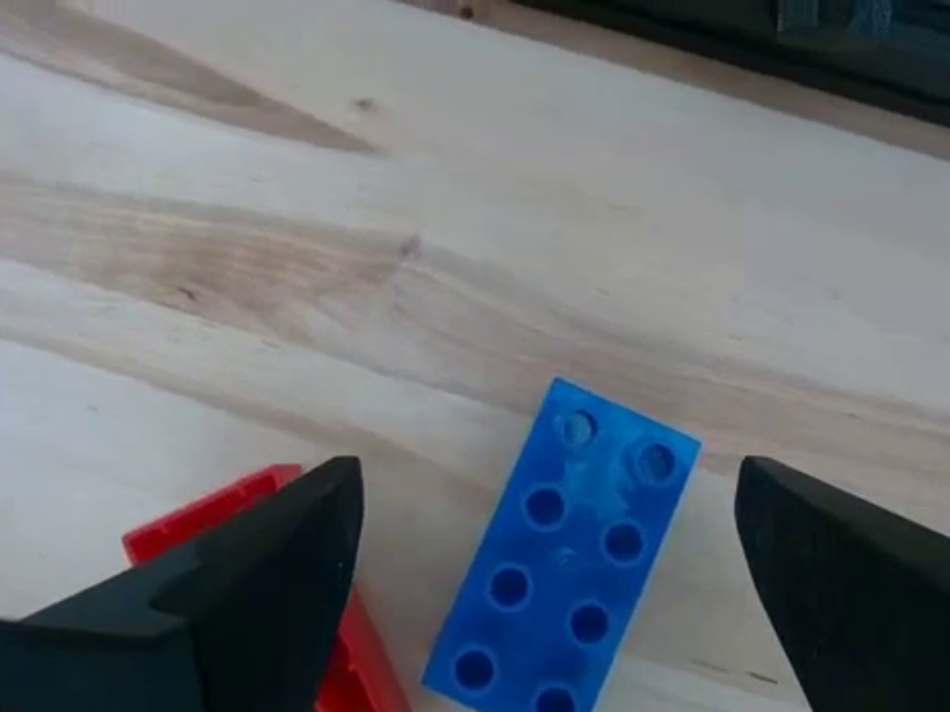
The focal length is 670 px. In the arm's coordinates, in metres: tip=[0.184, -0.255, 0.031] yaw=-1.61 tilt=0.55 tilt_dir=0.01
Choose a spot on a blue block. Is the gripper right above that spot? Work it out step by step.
Blue block: pixel (567, 559)
Going straight down, the gripper lands at: (548, 488)
Gap right in the image ~ 0.004 m
Gap up in the image ~ -0.013 m
Image right, in the arm's axes = (cos(yaw), sin(yaw)) = (cos(-1.61), sin(-1.61)) = (-0.039, -0.999)
Image up, in the arm's axes = (-sin(yaw), cos(yaw)) = (0.999, -0.039)
Move = gap right * image right + gap up * image up = 0.004 * (-0.039, -0.999) + (-0.013) * (0.999, -0.039) = (-0.013, -0.003) m
Goal = tip + move = (0.184, -0.255) + (-0.013, -0.003) = (0.171, -0.258) m
Distance to move = sqrt((-0.013)**2 + (-0.003)**2) = 0.013 m
Lined up (within 0.02 m)? 0.013 < 0.02, so yes
